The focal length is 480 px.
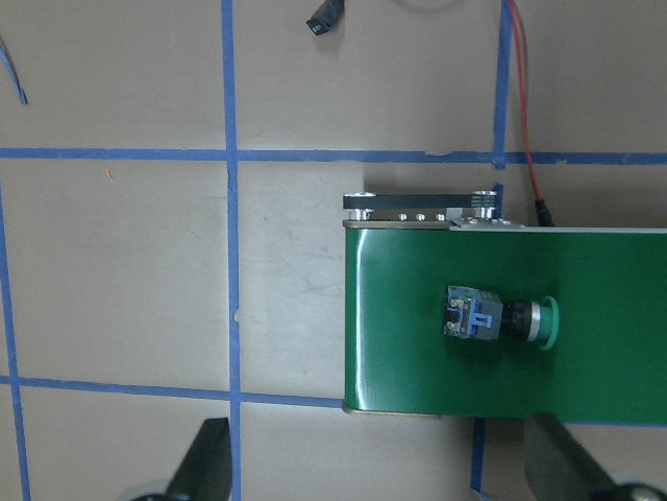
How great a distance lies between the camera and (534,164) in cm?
41.8

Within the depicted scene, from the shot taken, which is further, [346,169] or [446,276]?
[346,169]

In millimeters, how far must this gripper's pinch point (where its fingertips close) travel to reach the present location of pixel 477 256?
233

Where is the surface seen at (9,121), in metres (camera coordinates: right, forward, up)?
(-0.315, 0.465, 0.126)

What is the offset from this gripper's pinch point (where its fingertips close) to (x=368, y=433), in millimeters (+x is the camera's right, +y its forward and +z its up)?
(19, 315, -120)

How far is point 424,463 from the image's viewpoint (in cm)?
47.3

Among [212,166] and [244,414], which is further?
[244,414]

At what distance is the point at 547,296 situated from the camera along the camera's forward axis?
1.203ft

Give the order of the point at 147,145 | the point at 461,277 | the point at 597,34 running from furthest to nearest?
the point at 147,145, the point at 597,34, the point at 461,277

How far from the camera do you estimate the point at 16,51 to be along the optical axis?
1.487ft

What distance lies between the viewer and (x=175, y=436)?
500 mm

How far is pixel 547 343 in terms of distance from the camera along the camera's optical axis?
14.47 inches

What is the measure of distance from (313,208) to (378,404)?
18.1 cm

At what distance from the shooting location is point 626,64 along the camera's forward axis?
0.40 metres

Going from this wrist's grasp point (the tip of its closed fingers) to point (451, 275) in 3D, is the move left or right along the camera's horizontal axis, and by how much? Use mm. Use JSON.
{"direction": "right", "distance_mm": 76}

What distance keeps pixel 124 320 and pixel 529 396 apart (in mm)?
382

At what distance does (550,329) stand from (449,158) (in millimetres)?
165

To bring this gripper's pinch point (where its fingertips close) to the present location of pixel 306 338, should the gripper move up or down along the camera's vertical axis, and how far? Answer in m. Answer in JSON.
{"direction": "down", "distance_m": 0.026}

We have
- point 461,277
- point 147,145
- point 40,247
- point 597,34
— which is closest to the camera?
point 461,277

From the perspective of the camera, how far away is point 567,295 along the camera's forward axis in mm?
366

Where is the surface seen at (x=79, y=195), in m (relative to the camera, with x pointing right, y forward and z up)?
(-0.249, 0.469, 0.055)

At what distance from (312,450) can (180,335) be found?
0.572ft

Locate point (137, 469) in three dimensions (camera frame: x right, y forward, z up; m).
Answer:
(-0.211, 0.512, -0.230)

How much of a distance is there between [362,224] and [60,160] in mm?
309

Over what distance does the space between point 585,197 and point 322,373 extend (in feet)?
0.94

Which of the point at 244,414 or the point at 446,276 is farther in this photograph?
the point at 244,414

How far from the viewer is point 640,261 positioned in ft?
1.17
